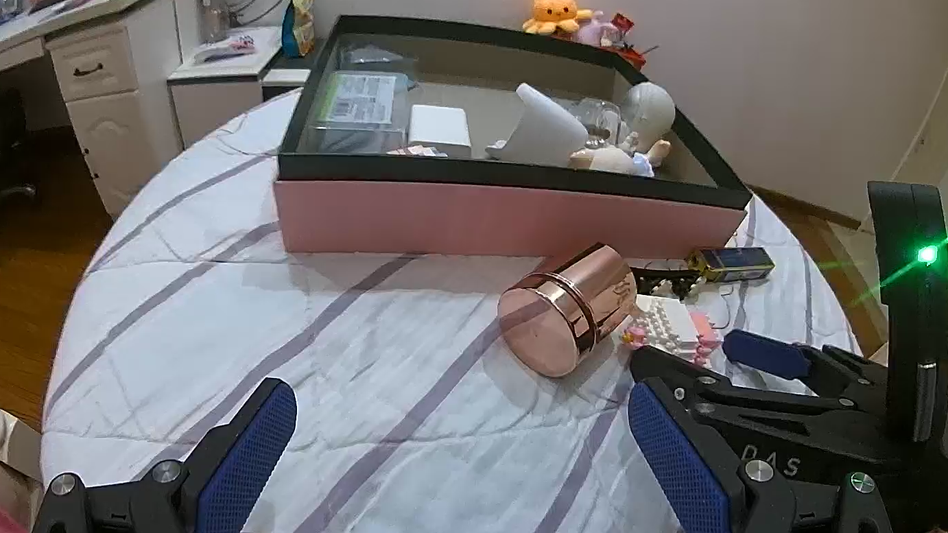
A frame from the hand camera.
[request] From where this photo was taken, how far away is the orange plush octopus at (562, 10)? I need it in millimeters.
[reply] 1066 mm
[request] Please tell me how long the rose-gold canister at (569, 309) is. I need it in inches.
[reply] 2.6 in
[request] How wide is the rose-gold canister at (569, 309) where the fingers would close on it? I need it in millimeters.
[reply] 40 mm
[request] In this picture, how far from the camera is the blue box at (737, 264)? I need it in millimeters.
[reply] 246 mm
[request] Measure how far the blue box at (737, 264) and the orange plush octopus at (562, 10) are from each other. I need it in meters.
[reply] 1.114 m
